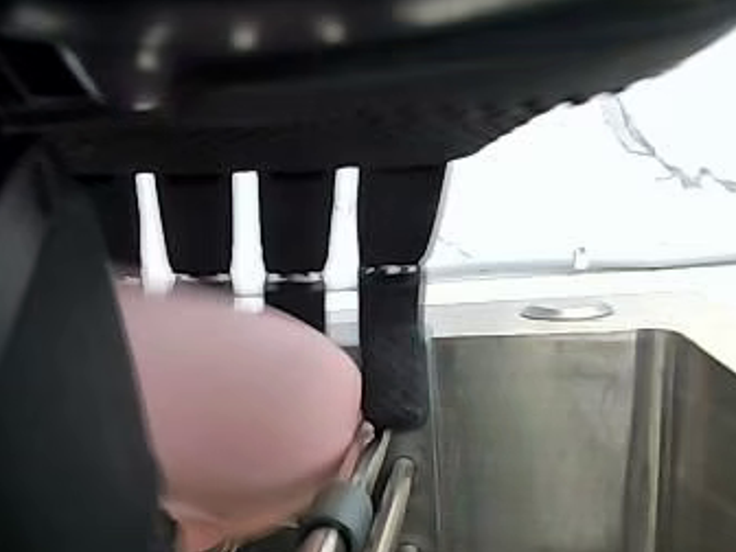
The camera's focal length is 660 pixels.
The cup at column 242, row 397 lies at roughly 8.7 cm from the camera.
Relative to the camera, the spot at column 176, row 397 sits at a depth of 8.1 cm.
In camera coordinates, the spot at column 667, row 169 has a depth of 33.6 cm.
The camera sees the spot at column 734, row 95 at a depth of 32.8 cm.
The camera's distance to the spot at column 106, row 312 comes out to 6.0 cm.
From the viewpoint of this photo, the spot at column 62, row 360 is 5.2 cm away.
